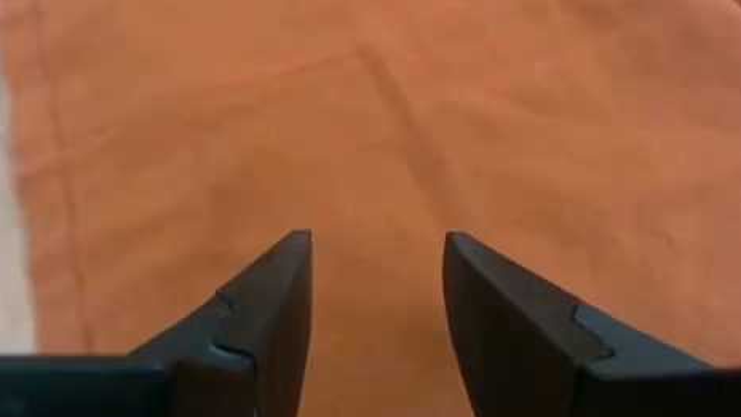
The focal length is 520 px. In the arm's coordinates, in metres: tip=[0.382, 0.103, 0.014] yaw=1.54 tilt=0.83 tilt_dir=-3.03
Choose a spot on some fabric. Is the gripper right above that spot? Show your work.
Fabric: at (385, 56)
Where the gripper would land: (391, 278)
Gap right in the image ≈ 0.001 m
Gap up in the image ≈ 0.070 m
Image right, in the arm's axes = (cos(yaw), sin(yaw)) = (cos(1.54), sin(1.54)) = (0.031, 1.000)
Image up, in the arm's axes = (-sin(yaw), cos(yaw)) = (-1.000, 0.031)
Move = gap right × image right + gap up × image up = 0.001 × (0.031, 1.000) + 0.070 × (-1.000, 0.031) = (-0.070, 0.003) m
Goal = tip + move = (0.382, 0.103) + (-0.070, 0.003) = (0.312, 0.106) m
Distance to move = √((-0.070)² + 0.003²) = 0.070 m
Lined up (within 0.02 m)? 0.070 ≥ 0.02, so no
